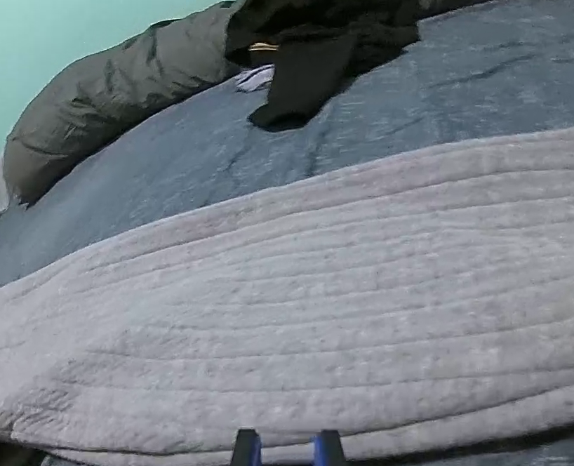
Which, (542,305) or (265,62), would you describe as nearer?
(542,305)

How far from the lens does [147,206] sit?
47.1cm

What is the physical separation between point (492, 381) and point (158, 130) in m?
0.761

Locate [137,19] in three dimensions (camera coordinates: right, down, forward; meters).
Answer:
(-0.418, -0.646, 1.099)

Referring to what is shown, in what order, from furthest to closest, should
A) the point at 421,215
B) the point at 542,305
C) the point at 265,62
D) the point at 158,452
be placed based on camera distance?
the point at 265,62 → the point at 421,215 → the point at 158,452 → the point at 542,305

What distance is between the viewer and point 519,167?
21.0 cm

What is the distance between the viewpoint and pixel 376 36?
53.2 cm

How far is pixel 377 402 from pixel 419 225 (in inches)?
4.03

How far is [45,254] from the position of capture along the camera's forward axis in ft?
1.817

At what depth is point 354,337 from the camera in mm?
170

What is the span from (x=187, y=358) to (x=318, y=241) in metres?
0.094

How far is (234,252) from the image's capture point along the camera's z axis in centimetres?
27.1

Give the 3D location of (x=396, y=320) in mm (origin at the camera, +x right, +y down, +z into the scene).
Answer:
(44, 34, 168)

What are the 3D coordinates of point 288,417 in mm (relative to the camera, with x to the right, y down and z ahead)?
(0, 69, 152)

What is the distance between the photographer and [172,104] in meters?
0.867

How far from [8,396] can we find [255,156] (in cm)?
31.2

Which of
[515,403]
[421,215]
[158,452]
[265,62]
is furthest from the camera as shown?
[265,62]

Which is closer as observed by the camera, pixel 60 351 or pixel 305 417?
pixel 305 417

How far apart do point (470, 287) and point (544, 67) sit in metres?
0.312

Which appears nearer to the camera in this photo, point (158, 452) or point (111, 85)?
point (158, 452)

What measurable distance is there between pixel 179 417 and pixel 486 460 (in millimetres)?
128

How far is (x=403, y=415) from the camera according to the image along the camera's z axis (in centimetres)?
13.5

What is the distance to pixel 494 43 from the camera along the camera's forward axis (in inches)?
17.51
